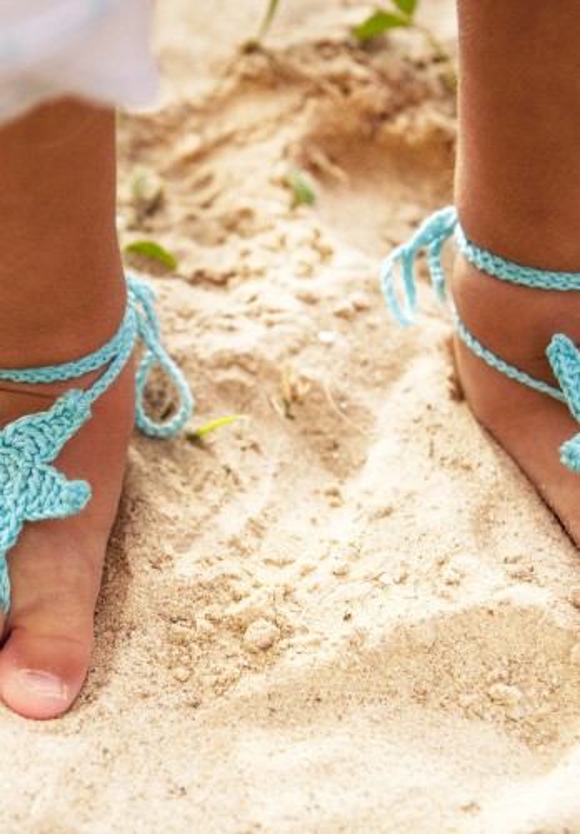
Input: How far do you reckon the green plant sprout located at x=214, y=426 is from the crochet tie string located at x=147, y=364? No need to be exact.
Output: 0.03 m
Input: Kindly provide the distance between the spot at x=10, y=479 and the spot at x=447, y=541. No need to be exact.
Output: 0.13 m
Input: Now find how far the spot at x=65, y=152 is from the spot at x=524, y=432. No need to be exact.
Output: 0.17 m
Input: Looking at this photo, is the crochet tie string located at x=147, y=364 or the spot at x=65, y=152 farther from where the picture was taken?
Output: the crochet tie string located at x=147, y=364
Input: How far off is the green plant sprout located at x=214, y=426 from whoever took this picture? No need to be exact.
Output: 0.50 m
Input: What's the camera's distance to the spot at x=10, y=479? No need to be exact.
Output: 0.44 m
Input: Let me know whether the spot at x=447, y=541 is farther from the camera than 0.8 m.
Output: no
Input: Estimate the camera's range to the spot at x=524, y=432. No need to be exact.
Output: 0.48 m
